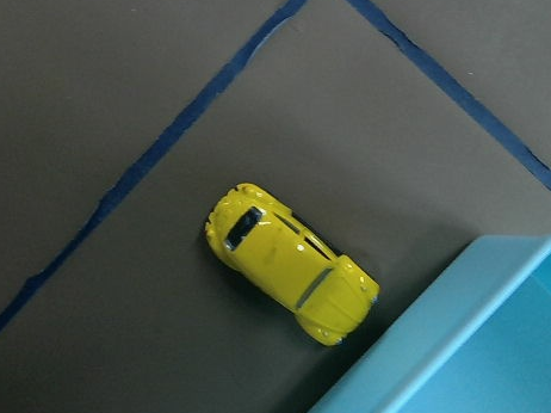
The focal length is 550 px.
Input: need distance point <94, 319> to point <314, 105>
A. 4.9 inches
B. 7.2 inches
Output: B
Input: need distance point <305, 80> to point <509, 54>
A. 7.1 inches
B. 4.9 inches
C. 3.4 inches
D. 10.2 inches
Output: B
Input: need distance point <496, 228> to point <1, 85>
A. 4.2 inches
B. 7.1 inches
C. 12.1 inches
Output: C
Input: From the camera, how far is point <1, 85>?
A. 13.2 inches
B. 20.3 inches
Output: A
Input: Distance of point <204, 377> from the lens?
A. 13.4 inches
B. 7.0 inches
Output: A
Input: What is the depth value of point <496, 228>?
A. 8.5 inches
B. 12.9 inches
C. 19.7 inches
Output: B
Input: For this image, determine the depth of point <509, 54>.
A. 22.9 inches
B. 12.7 inches
Output: B
